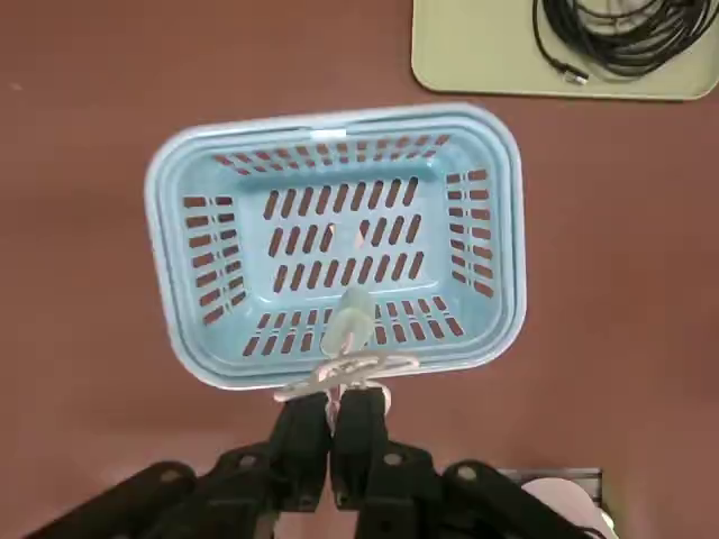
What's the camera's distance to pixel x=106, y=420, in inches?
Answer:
23.2 inches
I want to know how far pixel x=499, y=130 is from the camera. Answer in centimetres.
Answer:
36.3 centimetres
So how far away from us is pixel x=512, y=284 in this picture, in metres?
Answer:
0.389 metres
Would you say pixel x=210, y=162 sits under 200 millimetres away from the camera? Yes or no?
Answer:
no
